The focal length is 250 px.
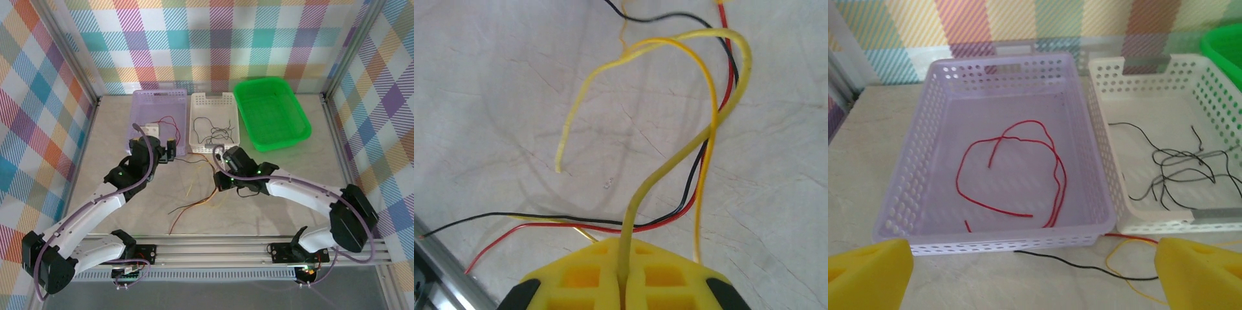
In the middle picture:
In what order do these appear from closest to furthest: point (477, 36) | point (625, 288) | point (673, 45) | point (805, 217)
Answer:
point (625, 288)
point (805, 217)
point (673, 45)
point (477, 36)

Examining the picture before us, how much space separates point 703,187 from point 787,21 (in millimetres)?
128

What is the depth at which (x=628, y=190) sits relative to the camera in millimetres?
210

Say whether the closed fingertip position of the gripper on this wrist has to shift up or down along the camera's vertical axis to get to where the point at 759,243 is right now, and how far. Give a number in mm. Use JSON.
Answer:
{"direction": "down", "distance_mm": 23}

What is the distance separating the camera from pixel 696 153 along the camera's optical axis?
19.1 centimetres

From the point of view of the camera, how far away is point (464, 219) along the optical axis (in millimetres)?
288

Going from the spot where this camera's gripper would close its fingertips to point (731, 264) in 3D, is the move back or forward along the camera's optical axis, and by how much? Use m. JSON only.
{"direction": "forward", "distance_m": 0.081}

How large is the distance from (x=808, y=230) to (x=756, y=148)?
60mm

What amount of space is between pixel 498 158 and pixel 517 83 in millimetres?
85

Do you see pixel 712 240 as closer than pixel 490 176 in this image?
Yes

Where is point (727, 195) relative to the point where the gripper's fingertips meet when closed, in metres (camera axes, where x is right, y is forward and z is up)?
(0.076, 0.086, 0.008)

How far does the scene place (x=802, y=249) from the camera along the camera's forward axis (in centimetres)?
15.9

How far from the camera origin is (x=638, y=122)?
0.697 feet

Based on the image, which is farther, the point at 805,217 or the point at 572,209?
the point at 572,209

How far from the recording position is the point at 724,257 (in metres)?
0.18

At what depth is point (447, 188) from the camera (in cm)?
30.5

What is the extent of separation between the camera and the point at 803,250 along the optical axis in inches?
6.23

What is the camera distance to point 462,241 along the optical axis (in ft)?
0.94

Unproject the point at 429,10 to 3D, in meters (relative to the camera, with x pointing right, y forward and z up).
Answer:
(-0.267, 0.359, 0.207)

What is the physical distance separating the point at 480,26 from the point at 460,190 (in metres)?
0.20

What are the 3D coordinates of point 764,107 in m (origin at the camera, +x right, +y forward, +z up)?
(0.102, 0.175, 0.034)

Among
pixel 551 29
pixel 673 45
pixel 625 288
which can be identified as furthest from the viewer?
pixel 551 29

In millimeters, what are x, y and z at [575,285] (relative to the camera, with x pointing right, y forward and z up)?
(-12, 73, -38)

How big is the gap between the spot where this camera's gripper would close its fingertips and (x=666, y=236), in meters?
0.11

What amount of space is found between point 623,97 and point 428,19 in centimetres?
33.8

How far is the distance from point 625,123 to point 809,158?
133 millimetres

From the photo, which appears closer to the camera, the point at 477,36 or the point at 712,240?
the point at 712,240
